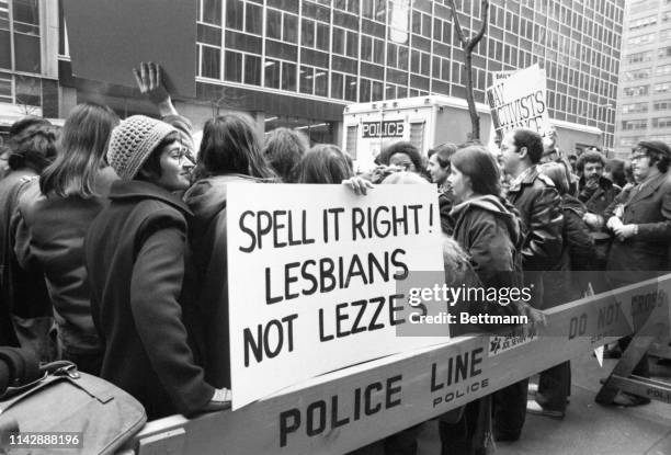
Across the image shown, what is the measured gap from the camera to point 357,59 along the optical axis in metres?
35.0

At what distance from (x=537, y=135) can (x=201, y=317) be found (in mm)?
2671

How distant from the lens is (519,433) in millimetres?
3385

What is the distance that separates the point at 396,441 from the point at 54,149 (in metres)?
2.54

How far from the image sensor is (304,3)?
3169cm

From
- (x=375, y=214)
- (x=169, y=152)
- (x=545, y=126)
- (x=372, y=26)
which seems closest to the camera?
(x=169, y=152)

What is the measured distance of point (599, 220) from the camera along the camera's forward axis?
429 cm

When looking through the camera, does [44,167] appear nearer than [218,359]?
No

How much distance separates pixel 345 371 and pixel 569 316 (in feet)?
5.57

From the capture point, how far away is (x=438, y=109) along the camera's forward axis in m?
11.9

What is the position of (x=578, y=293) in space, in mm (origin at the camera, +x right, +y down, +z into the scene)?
(1764, 478, 3811)

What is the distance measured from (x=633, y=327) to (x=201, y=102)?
26.5 m

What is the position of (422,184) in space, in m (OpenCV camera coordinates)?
(0.39, -0.19, 2.37)

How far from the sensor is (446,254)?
2467mm

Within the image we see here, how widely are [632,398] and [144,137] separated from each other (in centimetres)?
400

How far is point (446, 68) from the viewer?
4141 cm

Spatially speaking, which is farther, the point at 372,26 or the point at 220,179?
the point at 372,26

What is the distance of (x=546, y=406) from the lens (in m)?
3.73

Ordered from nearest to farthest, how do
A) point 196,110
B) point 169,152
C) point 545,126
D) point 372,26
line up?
point 169,152 < point 545,126 < point 196,110 < point 372,26

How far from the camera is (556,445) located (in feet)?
11.0

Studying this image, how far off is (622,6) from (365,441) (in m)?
80.7

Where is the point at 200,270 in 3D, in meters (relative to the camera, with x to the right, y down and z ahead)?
(-0.51, 0.16, 1.97)

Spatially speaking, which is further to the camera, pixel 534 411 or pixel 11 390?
pixel 534 411
